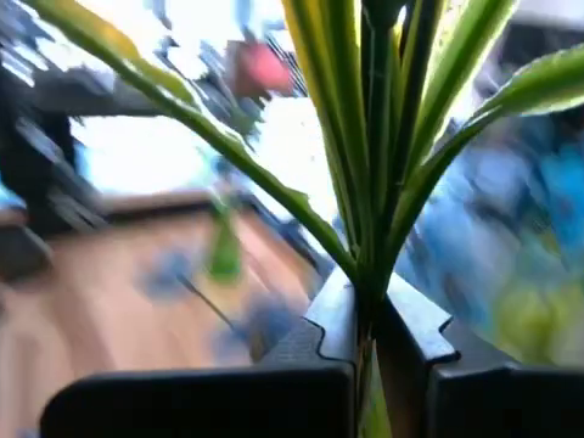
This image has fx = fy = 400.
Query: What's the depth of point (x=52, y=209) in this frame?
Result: 704 millimeters
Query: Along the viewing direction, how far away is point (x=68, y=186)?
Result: 733 millimeters
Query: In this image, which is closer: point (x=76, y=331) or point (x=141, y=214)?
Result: point (x=76, y=331)
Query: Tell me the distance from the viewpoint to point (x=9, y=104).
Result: 602 millimeters
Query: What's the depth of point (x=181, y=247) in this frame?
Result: 706 millimeters
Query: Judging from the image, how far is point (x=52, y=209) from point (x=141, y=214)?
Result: 141 millimeters
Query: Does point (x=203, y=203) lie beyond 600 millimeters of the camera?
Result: yes
